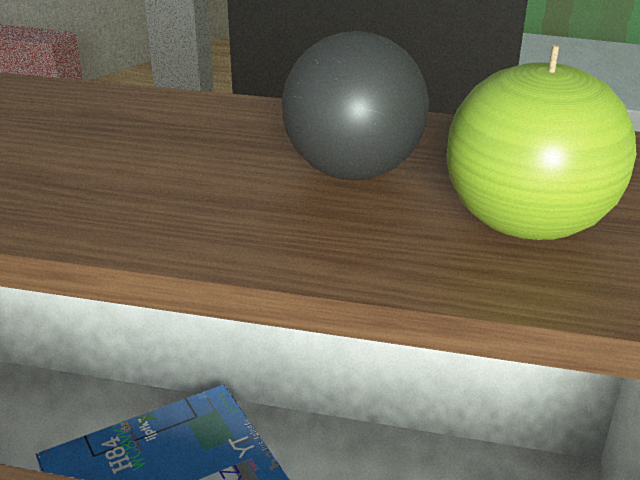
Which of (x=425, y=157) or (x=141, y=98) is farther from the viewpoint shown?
(x=141, y=98)

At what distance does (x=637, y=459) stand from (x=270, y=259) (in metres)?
0.179

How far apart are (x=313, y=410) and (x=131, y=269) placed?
175mm

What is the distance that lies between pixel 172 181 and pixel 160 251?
6.0 cm

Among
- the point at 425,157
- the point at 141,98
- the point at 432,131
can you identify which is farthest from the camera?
the point at 141,98

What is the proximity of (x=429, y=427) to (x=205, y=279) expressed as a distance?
0.187m

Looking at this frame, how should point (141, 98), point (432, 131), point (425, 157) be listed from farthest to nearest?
1. point (141, 98)
2. point (432, 131)
3. point (425, 157)

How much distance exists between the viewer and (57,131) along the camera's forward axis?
426 mm

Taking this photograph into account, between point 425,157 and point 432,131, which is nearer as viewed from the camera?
point 425,157

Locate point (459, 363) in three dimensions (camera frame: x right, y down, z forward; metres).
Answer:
(0.071, 0.063, 0.415)

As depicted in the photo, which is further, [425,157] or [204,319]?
[204,319]

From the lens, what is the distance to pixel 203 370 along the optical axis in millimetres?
458

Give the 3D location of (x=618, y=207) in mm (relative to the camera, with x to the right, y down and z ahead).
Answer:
(133, -14, 362)

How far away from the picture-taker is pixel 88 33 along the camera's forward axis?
12.483ft

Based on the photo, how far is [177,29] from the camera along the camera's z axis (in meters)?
2.716

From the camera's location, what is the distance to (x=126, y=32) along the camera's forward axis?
3958mm

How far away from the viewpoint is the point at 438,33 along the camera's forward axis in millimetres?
2242

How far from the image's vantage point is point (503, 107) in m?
0.305

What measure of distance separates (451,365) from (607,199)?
5.54 inches

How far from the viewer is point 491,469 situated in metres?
0.422

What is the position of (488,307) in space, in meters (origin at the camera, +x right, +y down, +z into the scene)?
(0.062, 0.025, 0.299)

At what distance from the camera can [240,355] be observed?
0.446m

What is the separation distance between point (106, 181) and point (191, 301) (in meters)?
0.094
